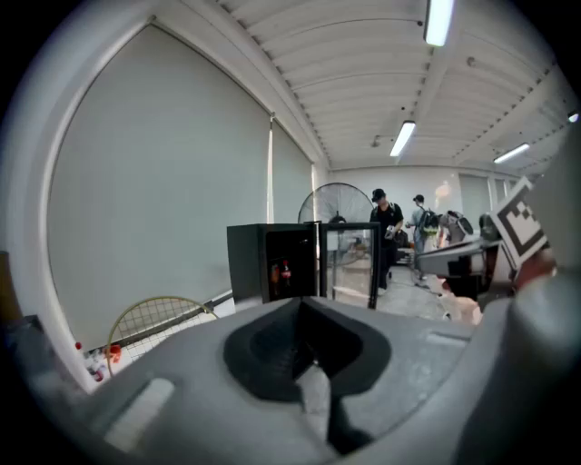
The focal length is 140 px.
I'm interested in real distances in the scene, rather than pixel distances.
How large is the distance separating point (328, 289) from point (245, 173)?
121.0 centimetres

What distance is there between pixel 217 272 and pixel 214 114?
126.9 cm

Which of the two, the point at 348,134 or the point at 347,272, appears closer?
the point at 347,272

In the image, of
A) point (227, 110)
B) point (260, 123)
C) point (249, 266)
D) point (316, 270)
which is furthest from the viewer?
point (260, 123)

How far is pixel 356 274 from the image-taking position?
807 mm

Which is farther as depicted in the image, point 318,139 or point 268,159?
point 318,139

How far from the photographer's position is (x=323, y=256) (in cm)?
72.4

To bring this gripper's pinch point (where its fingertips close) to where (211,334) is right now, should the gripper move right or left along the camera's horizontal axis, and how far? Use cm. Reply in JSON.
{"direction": "left", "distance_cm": 5.2}

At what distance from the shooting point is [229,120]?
96.7cm

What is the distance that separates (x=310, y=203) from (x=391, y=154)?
2.84m

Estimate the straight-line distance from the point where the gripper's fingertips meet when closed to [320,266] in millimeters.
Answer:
650

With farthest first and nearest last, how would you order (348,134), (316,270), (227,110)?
(348,134)
(227,110)
(316,270)

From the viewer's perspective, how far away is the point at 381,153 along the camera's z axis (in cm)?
295.0

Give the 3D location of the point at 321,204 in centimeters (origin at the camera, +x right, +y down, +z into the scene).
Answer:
(21.3, -21.7, 118.6)

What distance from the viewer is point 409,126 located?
4.847ft

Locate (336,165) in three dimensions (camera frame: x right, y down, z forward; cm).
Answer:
(113.8, -187.4, 375.1)

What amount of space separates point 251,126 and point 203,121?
586 millimetres

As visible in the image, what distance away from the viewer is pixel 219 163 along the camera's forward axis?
945mm

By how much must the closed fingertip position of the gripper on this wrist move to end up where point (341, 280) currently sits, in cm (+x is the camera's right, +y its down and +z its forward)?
(27.1, 26.8, 70.6)

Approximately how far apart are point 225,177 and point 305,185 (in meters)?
1.81

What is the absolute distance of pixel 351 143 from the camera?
8.892 ft

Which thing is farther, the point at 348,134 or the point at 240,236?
the point at 348,134

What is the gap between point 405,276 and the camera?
6.902 ft

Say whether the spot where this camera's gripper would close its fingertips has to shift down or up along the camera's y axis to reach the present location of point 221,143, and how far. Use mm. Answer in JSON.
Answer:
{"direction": "up", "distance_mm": 765}

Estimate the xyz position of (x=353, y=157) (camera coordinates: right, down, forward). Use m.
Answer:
(1.531, -1.969, 3.362)

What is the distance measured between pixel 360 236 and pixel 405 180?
371.5cm

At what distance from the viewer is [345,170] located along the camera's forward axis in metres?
3.76
